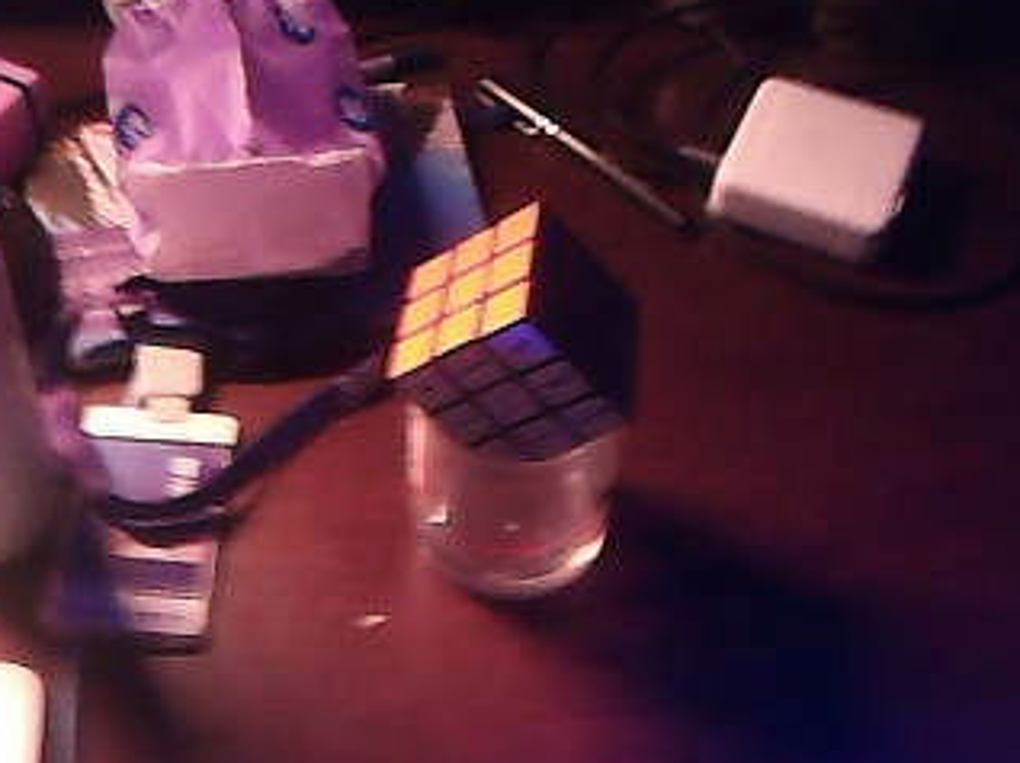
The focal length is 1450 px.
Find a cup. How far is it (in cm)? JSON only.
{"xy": [511, 524], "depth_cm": 51.2}
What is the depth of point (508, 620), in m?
0.546
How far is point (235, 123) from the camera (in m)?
0.594
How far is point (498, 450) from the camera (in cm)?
48.8
